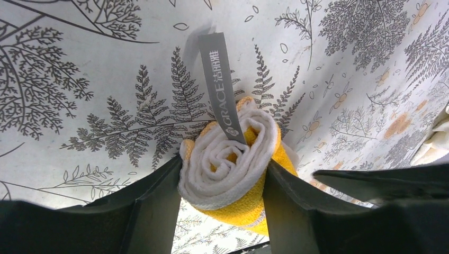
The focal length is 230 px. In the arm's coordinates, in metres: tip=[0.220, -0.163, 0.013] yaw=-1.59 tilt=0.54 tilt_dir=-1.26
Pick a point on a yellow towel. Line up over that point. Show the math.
Yellow towel: pixel (242, 214)
Where the gripper would land: (221, 159)
Error right in the picture ≈ -0.005 m, ignoring height (the point only appears right of the landing spot because of the viewpoint)
Error up in the picture ≈ -0.014 m
Picture right, in the arm's axes = (cos(yaw), sin(yaw)) = (cos(-1.59), sin(-1.59)) = (-0.019, -1.000)
Picture up, in the arm's axes = (-sin(yaw), cos(yaw)) = (1.000, -0.019)
Move = error right × picture right + error up × picture up = -0.005 × (-0.019, -1.000) + (-0.014) × (1.000, -0.019) = (-0.014, 0.005) m
Goal = tip + move = (0.220, -0.163) + (-0.014, 0.005) = (0.206, -0.158) m
Length of the move = √((-0.014)² + 0.005²) = 0.015 m
Already lined up (within 0.02 m)? 0.015 < 0.02, so yes
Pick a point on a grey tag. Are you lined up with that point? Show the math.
Grey tag: pixel (212, 44)
Where the gripper would land: (221, 159)
Error right in the picture ≈ 0.002 m
Error up in the picture ≈ 0.071 m
Picture right, in the arm's axes = (cos(yaw), sin(yaw)) = (cos(-1.59), sin(-1.59)) = (-0.019, -1.000)
Picture up, in the arm's axes = (-sin(yaw), cos(yaw)) = (1.000, -0.019)
Move = error right × picture right + error up × picture up = 0.002 × (-0.019, -1.000) + 0.071 × (1.000, -0.019) = (0.071, -0.003) m
Goal = tip + move = (0.220, -0.163) + (0.071, -0.003) = (0.291, -0.166) m
Length of the move = √(0.071² + (-0.003)²) = 0.071 m
Lined up (within 0.02 m)? 0.071 ≥ 0.02, so no
